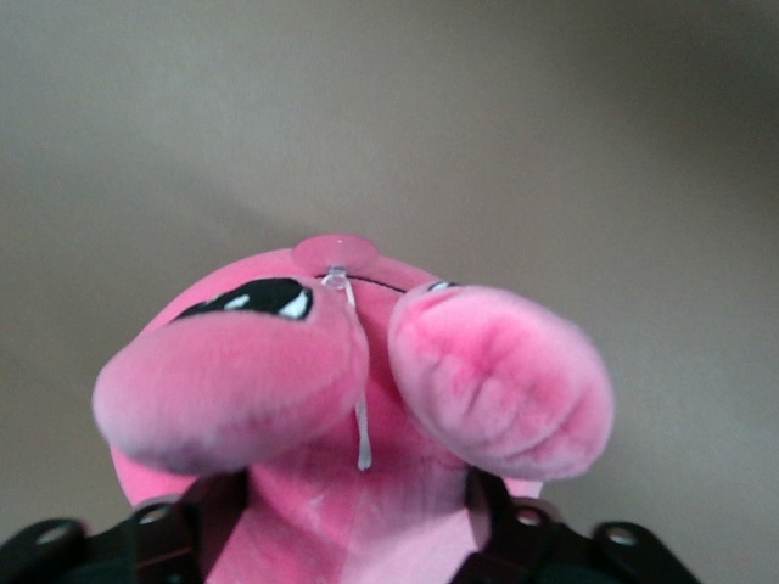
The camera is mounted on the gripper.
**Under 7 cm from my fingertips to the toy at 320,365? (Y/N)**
Y.

